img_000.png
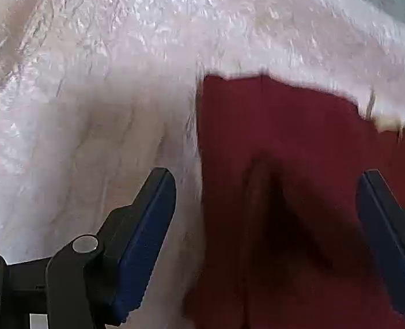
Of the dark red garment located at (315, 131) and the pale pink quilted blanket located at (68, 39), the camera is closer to the pale pink quilted blanket.
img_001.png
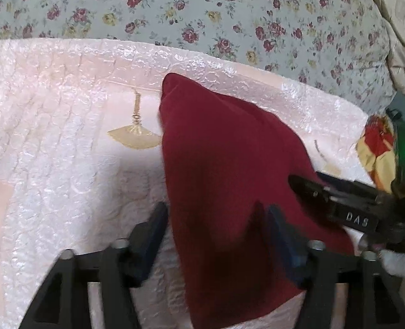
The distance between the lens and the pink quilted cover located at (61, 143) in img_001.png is 0.186 m.
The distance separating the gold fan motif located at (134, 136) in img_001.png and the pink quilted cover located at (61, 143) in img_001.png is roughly 0.095 m.
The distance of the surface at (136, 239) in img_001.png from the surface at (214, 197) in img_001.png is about 0.061 m.
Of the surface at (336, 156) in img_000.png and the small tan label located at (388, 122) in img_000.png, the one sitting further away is the small tan label located at (388, 122) in img_000.png.
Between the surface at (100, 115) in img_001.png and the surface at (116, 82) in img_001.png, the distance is 0.058 m.
